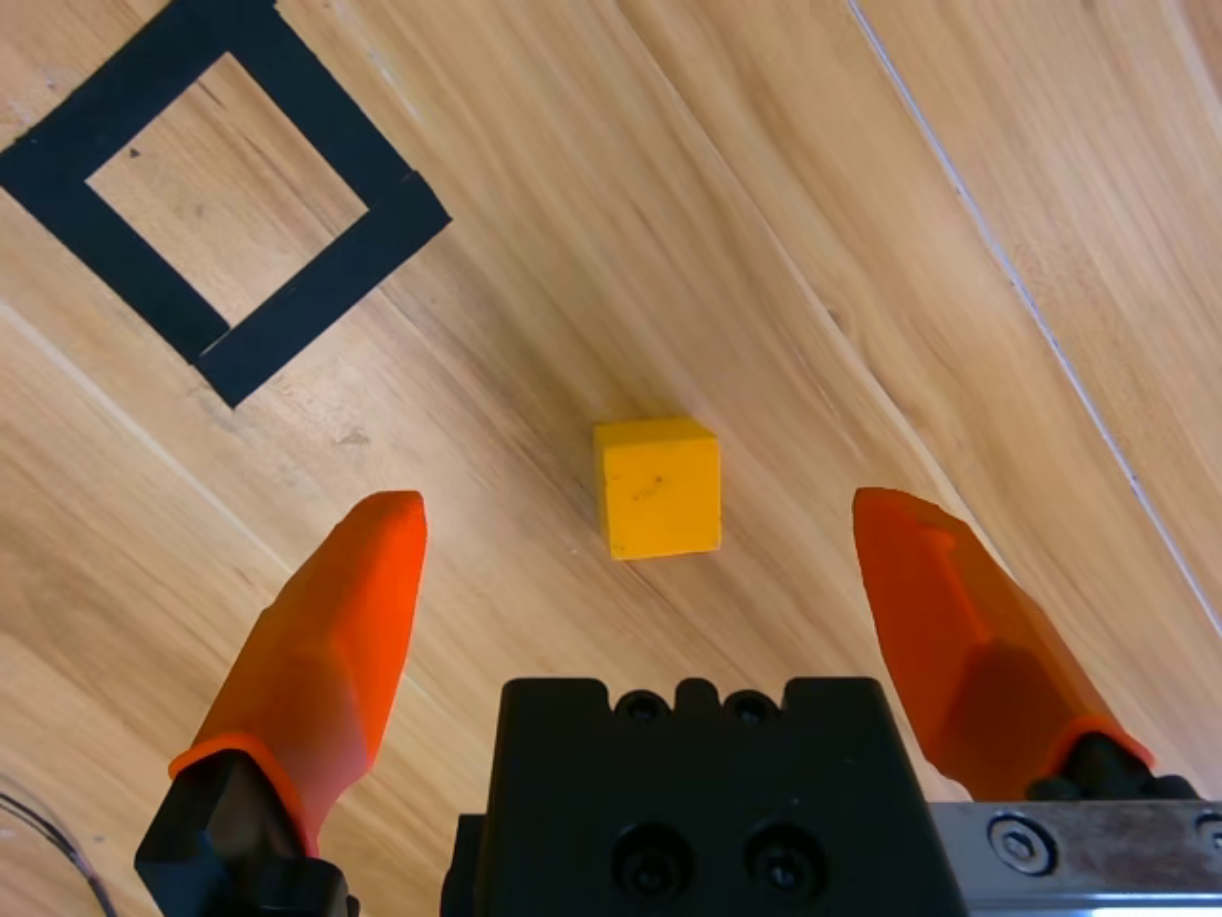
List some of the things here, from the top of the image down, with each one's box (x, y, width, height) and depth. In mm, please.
- black tape square: [0, 0, 449, 407], 235 mm
- yellow cube: [594, 418, 128, 142], 250 mm

